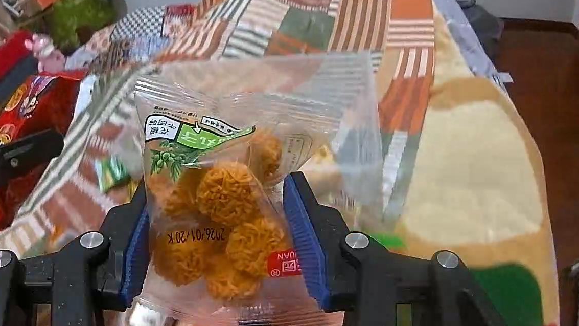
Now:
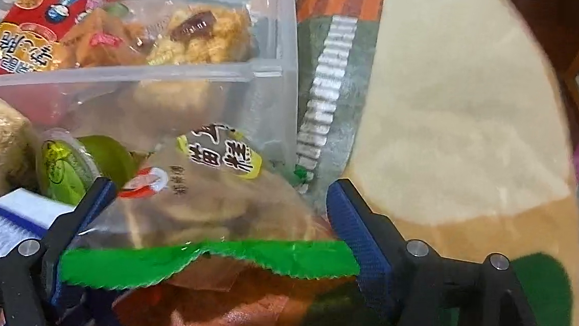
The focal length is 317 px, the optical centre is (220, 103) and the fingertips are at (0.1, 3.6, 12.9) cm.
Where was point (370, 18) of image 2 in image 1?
[415, 131]
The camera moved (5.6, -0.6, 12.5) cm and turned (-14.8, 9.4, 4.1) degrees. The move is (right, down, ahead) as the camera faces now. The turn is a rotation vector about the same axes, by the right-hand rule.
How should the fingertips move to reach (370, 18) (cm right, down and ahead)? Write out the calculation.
Same point in image 1: (415, 131)
Lens distortion: too large to triangulate
Estimated depth ≈ 17.8 cm
Right of the camera ≈ 9.4 cm
Down from the camera ≈ -5.4 cm
Offset = (right, down, depth) - fingertips = (9.4, -5.4, 17.8) - (0.1, 3.6, 12.9) = (9.3, -9.0, 4.9) cm
Is that point where the fingertips would close? no
